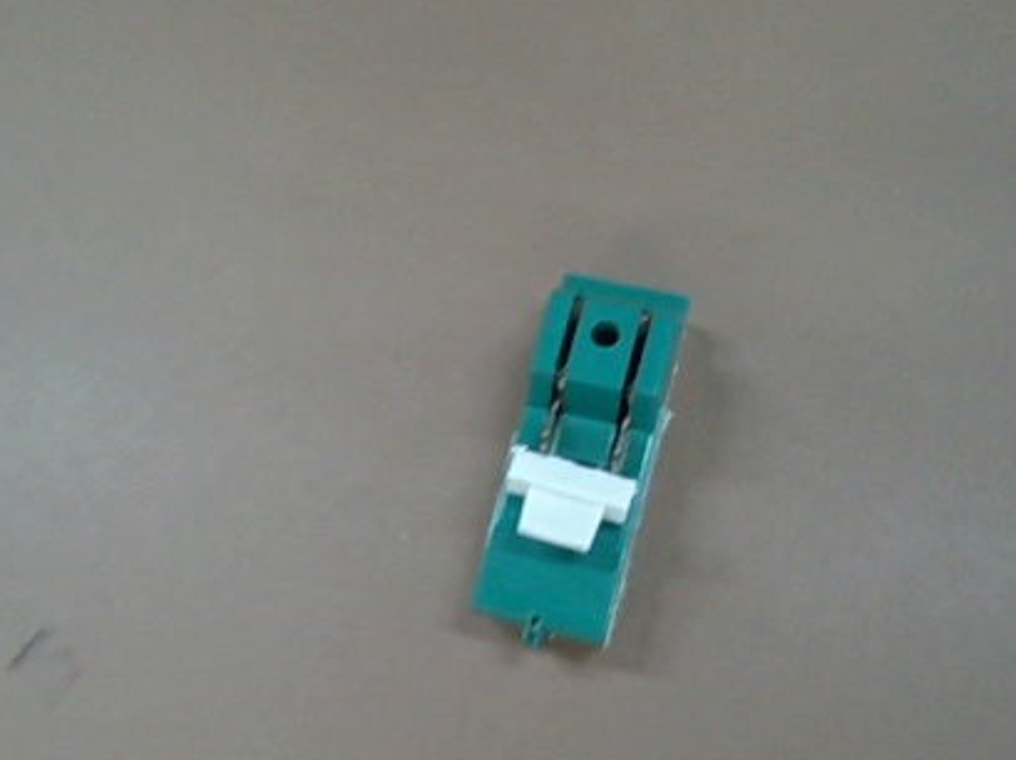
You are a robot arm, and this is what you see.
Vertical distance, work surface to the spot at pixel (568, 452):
36 millimeters.
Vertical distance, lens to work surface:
328 millimeters.
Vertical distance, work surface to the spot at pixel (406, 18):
0 millimeters.
